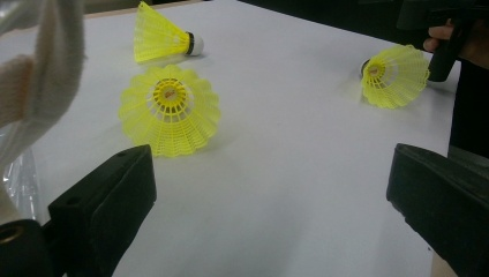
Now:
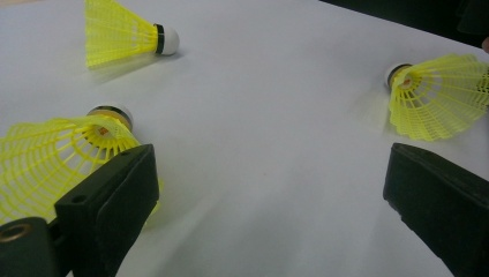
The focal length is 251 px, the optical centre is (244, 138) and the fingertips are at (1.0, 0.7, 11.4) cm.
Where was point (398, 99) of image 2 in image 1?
[369, 83]
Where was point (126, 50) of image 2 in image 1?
[165, 50]
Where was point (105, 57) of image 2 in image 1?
[150, 54]
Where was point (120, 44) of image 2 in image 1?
[161, 45]
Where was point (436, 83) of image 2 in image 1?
[394, 70]
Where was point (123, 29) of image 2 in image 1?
[164, 34]
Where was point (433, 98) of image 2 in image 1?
[393, 81]
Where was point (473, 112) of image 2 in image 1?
[418, 86]
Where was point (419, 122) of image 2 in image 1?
[384, 97]
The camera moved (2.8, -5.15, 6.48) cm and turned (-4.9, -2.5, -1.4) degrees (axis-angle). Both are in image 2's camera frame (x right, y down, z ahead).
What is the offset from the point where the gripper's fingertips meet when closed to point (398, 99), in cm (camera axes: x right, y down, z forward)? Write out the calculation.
Same point in image 1: (369, 83)
Lens distortion: small
With the camera's turn undone = (369, 83) rotated by (4.9, 2.5, 1.4) degrees = (388, 62)
Disparity in y = 62 - 99 = -37 px
Pixels from centre = 62 - 138 = -76 px
Depth = (focal length · move down - pixels from centre · move ahead) / disparity = (251 · (-5.15) - (-76) · 6.48) / (-37) = (-1292.65 - (-492.48)) / (-37) = -800.17 / (-37) = 21.6 cm
Right of the camera = (x - centre x) · depth / focal length = (398 - 244) · 21.6 / 251 = 13.3 cm
Down from the camera = (y - centre y) · depth / focal length = (99 - 138) · 21.6 / 251 = -3.4 cm
Offset = (right, down, depth) - fingertips = (13.3, -3.4, 21.6) - (1.0, 0.7, 11.4) = (12.3, -4.1, 10.2) cm
Between the fingers? no
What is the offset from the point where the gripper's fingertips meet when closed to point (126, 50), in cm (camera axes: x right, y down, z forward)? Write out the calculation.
Same point in image 1: (165, 50)
Lens distortion: small
With the camera's turn undone = (165, 50) rotated by (4.9, 2.5, 1.4) degrees = (177, 25)
Disparity in x = 177 - 126 = 51 px
Pixels from centre = 177 - 244 = -67 px
Depth = (focal length · move right - pixels from centre · move ahead) / disparity = (251 · 2.8 - (-67) · 6.48) / 51 = (702.8 - (-434.16)) / 51 = 1136.96 / 51 = 22.3 cm
Right of the camera ≈ -10.7 cm
Down from the camera ≈ -8.0 cm
Offset = (right, down, depth) - fingertips = (-10.7, -8.0, 22.3) - (1.0, 0.7, 11.4) = (-11.7, -8.7, 10.9) cm
Between the fingers? no
